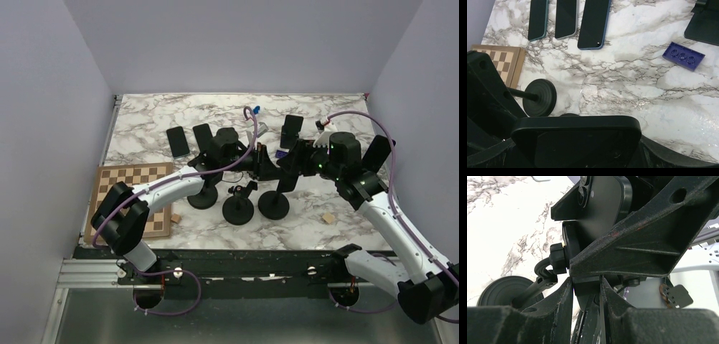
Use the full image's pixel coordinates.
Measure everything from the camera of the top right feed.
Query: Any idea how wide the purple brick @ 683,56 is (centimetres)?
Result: Roughly 3.6 centimetres
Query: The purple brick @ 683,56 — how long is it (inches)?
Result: Roughly 2.5 inches
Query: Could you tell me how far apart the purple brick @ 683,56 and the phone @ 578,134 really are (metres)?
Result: Roughly 0.313 metres
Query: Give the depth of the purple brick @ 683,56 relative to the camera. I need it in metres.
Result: Roughly 0.316 metres
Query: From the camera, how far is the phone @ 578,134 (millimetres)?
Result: Roughly 88 millimetres
